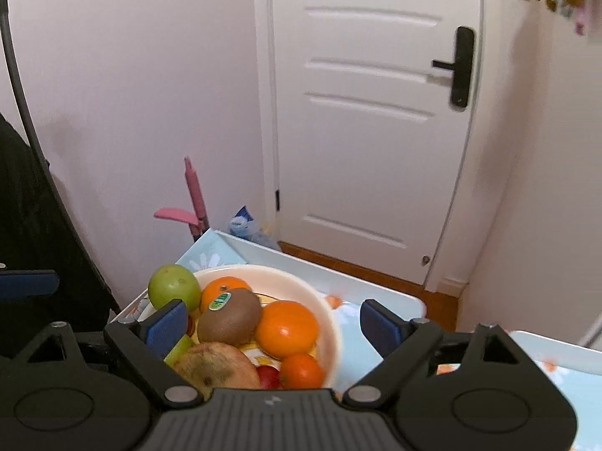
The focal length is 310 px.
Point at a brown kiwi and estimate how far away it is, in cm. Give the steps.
Location: (231, 319)
Edge pixels: (202, 313), (260, 318)
Size in the image = √((260 − 202)² + (318 − 313)²) = 58 px
Real size ≈ 5.0 cm
Distance from the camera = focal length × real size ÷ size in the image = 310 × 5.0 ÷ 58 = 26.7 cm
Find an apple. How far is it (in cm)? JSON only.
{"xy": [170, 283], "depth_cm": 28.0}
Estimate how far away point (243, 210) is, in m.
1.356
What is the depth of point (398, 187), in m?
1.137
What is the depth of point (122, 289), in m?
0.865
